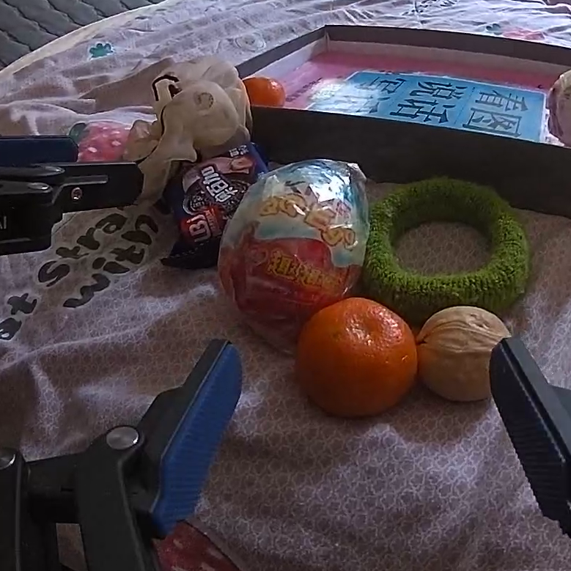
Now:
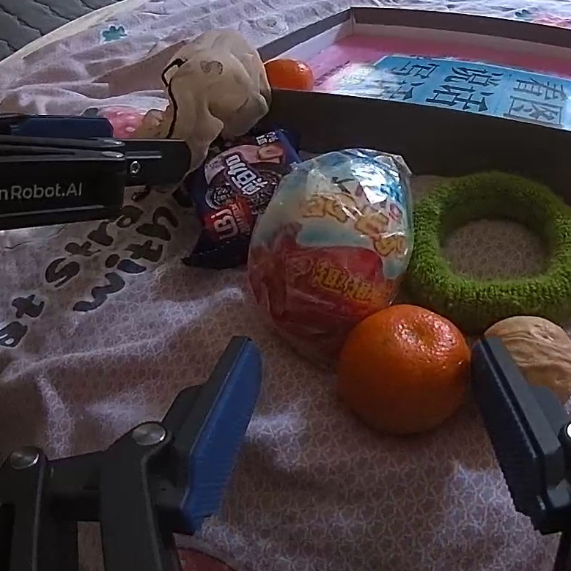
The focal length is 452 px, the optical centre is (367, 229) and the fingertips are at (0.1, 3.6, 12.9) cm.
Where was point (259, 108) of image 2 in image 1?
[233, 124]
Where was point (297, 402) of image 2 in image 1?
[257, 382]
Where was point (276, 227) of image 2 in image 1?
[240, 228]
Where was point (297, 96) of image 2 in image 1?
[269, 112]
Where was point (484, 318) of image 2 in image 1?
[427, 309]
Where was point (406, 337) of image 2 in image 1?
[356, 331]
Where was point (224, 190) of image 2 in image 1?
[199, 198]
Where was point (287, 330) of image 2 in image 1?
[251, 318]
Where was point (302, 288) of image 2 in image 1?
[259, 276]
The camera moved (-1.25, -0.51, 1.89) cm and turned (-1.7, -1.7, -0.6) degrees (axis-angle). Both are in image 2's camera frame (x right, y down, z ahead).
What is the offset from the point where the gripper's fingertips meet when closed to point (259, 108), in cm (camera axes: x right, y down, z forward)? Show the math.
Same point in image 1: (233, 124)
Lens distortion: too large to triangulate
Depth by eye ≈ 20.1 cm
Right of the camera ≈ -5.1 cm
Down from the camera ≈ -5.6 cm
Offset = (right, down, depth) − fingertips = (-5.1, -5.6, 20.1) − (0.1, 3.6, 12.9) = (-5.2, -9.2, 7.2) cm
Is that point where the fingertips would close? no
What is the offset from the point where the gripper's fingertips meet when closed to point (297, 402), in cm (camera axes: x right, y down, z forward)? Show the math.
Same point in image 1: (257, 382)
Lens distortion: significant, but it mostly cancels in the depth
Corrected for the turn = (257, 382) rotated by (1.7, 1.7, 0.6) degrees = (271, 365)
Disparity in y = 365 − 402 = -37 px
Pixels from centre = 365 − 229 = 136 px
Depth = (focal length × move down − pixels from centre × move ahead) ÷ disparity = (452 × (-0.51) − 136 × 1.89) ÷ (-37) = (-230.52 − 257.04) ÷ (-37) = -487.56 ÷ (-37) = 13.2 cm
Right of the camera ≈ -2.2 cm
Down from the camera ≈ 5.4 cm
Offset = (right, down, depth) − fingertips = (-2.2, 5.4, 13.2) − (0.1, 3.6, 12.9) = (-2.3, 1.8, 0.3) cm
Is that point where the fingertips would close? maybe
